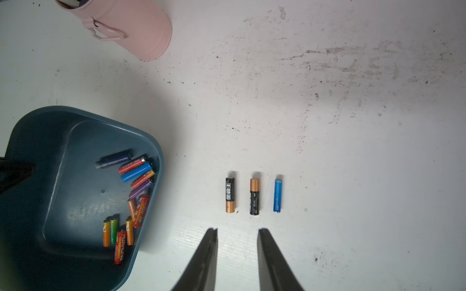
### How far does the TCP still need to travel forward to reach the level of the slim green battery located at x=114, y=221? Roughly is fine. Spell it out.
One hundred thirty-six millimetres.

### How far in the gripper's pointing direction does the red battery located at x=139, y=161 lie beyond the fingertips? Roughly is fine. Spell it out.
One hundred seventy-five millimetres.

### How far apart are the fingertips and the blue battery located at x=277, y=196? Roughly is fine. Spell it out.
One hundred fifty-one millimetres.

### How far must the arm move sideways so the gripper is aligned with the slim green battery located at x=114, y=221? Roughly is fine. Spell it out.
Two hundred eleven millimetres to the left.

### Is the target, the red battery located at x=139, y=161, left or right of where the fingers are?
Left.

